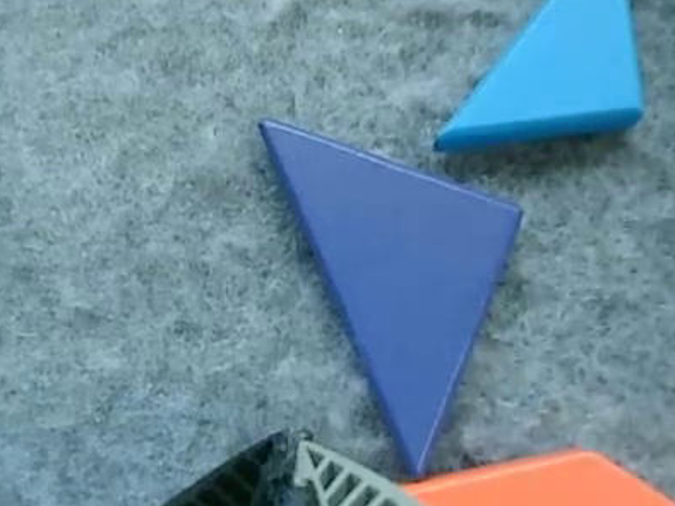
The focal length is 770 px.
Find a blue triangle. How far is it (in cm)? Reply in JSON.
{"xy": [566, 79], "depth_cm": 12.7}
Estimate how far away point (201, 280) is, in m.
0.14
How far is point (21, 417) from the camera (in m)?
0.14
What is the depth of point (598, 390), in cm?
13.2
